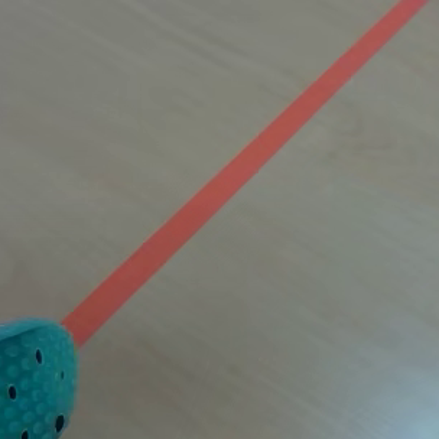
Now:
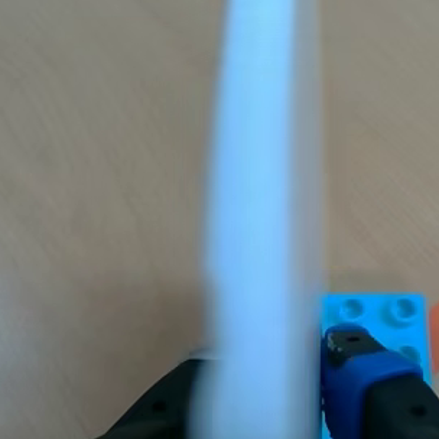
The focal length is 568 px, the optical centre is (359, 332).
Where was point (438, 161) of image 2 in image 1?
[158, 143]
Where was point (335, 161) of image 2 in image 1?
[94, 156]
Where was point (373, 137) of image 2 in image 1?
[115, 139]
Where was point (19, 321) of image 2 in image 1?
out of view
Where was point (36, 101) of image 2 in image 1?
out of view
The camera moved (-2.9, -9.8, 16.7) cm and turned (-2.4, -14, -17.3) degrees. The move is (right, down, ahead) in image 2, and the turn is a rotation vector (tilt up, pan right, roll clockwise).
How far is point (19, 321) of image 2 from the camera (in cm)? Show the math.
Match in image 1: out of view, so can't triangulate
Depth by eye ≈ 19.7 cm
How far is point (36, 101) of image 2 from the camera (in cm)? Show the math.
Match in image 1: out of view, so can't triangulate
Depth by eye ≈ 24.0 cm
